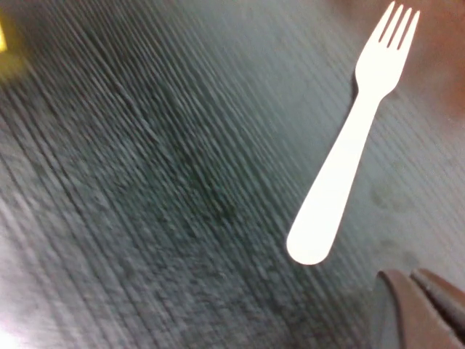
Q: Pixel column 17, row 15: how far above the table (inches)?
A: 0.0 inches
